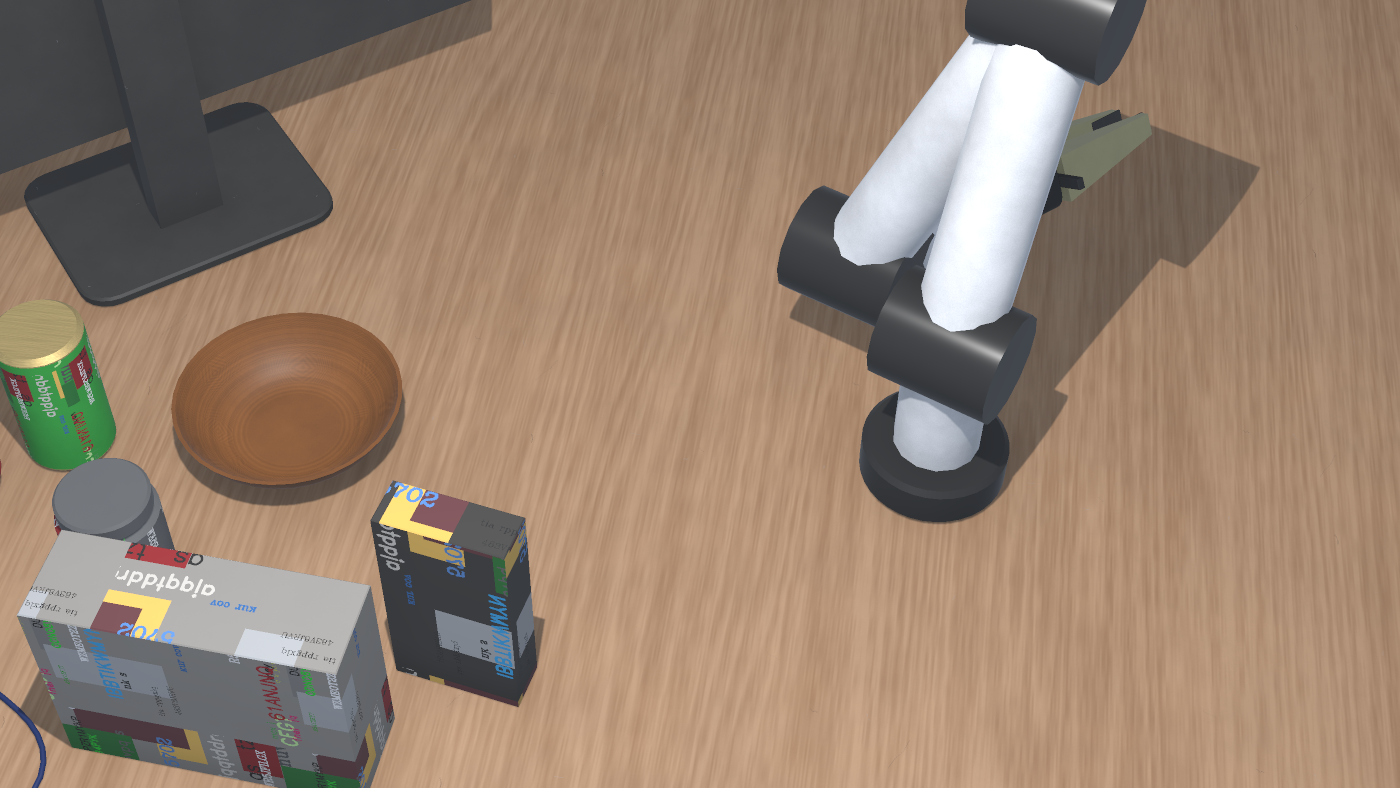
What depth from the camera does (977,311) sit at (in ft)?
4.42

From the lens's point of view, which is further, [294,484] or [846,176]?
[846,176]

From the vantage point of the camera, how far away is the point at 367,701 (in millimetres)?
1270

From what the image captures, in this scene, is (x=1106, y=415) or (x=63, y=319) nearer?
(x=63, y=319)

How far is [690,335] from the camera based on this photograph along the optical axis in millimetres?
1585

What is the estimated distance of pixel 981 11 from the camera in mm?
1251

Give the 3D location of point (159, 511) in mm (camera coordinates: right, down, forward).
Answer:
(-362, 79, 1338)

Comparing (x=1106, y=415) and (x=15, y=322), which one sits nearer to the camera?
(x=15, y=322)

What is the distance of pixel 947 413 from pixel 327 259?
1.789 ft

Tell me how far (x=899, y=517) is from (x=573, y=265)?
14.11 inches

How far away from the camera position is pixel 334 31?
163.9cm

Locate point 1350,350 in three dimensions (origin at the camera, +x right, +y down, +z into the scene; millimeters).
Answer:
(517, -35, 1586)

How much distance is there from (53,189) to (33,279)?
96 mm

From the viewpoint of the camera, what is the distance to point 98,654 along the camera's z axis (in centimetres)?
122.8

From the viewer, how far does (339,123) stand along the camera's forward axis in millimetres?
1743

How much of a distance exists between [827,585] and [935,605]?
0.255 feet

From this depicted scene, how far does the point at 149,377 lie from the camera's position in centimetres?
154.6
